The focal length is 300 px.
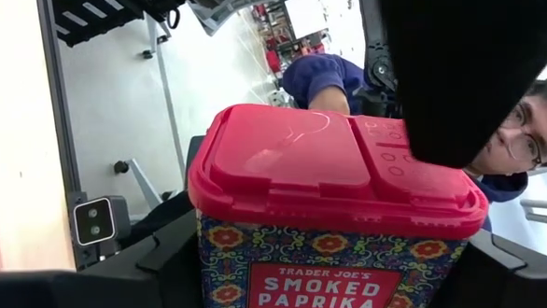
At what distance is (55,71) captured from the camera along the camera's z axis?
0.373 m

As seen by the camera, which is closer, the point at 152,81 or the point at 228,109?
the point at 228,109

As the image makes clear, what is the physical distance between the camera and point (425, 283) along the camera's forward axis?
0.237ft

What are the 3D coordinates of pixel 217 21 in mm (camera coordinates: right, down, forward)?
(-427, -1021, 2352)

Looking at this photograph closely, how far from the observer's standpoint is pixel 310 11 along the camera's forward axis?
397.0 cm

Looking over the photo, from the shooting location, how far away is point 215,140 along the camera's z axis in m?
0.074

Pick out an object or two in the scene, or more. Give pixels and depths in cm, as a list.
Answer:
- smoked paprika jar (334,228): 6.1 cm

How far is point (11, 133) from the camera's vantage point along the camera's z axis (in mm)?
302

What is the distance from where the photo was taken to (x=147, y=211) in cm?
163.5

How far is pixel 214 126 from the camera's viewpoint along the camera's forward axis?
0.079m

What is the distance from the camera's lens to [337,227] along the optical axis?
0.200ft

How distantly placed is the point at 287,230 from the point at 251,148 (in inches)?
0.78

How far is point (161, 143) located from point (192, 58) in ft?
3.649

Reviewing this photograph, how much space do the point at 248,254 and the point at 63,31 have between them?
0.717 m

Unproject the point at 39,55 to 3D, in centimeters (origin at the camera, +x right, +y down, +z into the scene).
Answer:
(-27.1, -11.4, 35.9)

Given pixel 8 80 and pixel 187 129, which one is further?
pixel 187 129

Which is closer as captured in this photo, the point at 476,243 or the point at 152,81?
the point at 476,243

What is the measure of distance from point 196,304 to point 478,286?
0.219ft
